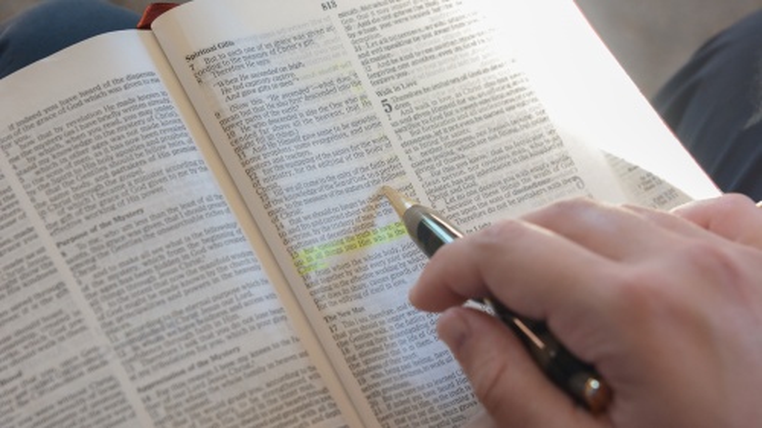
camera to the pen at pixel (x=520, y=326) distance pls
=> 49.4 centimeters
